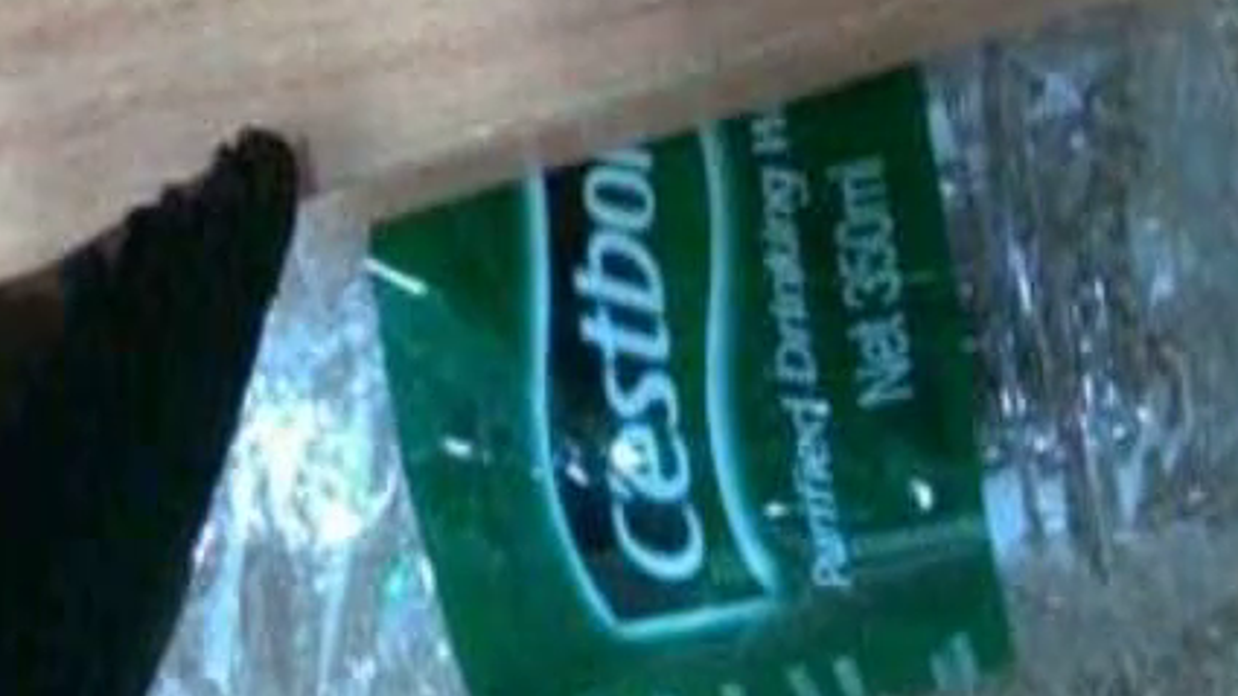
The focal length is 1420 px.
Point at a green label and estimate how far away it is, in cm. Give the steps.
Location: (680, 359)
Edge pixels: (421, 520), (974, 369)
Size in pixels = √((974 − 421)² + (520 − 369)²) = 573 px
True size ≈ 5.5 cm
Distance from the camera = focal length × true size ÷ size in pixels = 1420 × 5.5 ÷ 573 = 13.6 cm
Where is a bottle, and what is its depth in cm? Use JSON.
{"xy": [983, 339], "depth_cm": 13.0}
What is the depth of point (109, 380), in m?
0.10
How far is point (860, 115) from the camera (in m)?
0.13
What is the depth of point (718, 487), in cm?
13.1
